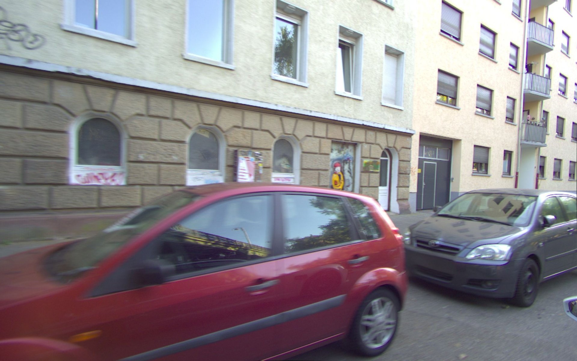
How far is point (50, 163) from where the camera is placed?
5.43 meters

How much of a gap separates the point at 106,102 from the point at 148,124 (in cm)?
82

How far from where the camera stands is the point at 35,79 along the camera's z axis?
525cm

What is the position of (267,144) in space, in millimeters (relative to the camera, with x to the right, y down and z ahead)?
(-617, -966, 7869)

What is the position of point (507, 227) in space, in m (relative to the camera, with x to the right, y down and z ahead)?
(2.89, 0.58, 3.95)

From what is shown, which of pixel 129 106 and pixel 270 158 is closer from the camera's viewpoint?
pixel 129 106

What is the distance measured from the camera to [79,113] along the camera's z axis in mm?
5731

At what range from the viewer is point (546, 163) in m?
19.6

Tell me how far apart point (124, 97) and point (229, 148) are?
2.42m

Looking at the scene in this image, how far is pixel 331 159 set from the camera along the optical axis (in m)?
9.54

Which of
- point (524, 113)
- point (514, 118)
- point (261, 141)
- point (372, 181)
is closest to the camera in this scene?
point (261, 141)

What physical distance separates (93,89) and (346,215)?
5736 millimetres

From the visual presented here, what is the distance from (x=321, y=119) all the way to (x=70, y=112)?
608cm

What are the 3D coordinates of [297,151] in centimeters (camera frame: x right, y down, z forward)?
(20, -86, 853)

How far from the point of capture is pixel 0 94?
16.4ft

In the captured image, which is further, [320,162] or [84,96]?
[320,162]

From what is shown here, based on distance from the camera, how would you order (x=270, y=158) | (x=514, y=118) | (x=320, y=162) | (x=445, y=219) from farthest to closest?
(x=514, y=118) > (x=320, y=162) > (x=270, y=158) > (x=445, y=219)

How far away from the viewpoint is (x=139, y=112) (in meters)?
6.19

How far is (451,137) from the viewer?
43.2 feet

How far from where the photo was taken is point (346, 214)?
2608mm

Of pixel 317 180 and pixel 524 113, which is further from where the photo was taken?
pixel 524 113

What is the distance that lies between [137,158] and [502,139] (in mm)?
17428

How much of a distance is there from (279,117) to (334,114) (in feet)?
6.42
